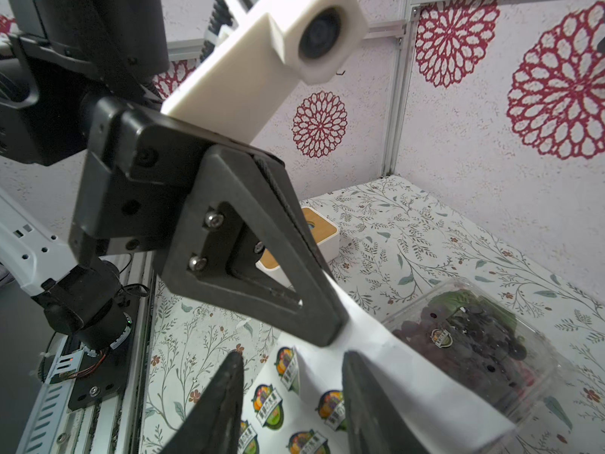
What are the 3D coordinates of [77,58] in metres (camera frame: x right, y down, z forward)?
(-0.112, -0.078, 0.120)

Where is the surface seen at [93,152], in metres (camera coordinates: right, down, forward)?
(-0.072, -0.024, 0.084)

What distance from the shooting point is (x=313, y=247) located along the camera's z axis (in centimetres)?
10.2

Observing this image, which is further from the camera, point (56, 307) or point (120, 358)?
point (120, 358)

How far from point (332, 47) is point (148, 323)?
1.670ft

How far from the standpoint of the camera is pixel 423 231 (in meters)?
0.596

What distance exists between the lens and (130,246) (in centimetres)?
10.4

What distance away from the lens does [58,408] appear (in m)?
0.346

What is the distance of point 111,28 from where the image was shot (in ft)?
0.371

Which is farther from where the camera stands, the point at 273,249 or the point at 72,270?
the point at 72,270

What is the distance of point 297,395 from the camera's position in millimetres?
108

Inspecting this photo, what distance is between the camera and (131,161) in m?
0.079

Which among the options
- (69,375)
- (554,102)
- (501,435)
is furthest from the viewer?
(554,102)

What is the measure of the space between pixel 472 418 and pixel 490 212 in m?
0.647

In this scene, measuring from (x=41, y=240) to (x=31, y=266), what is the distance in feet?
0.103

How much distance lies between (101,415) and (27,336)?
23.9cm

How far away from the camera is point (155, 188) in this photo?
0.095m

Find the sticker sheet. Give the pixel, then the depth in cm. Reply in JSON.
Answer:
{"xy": [404, 365], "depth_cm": 9.1}
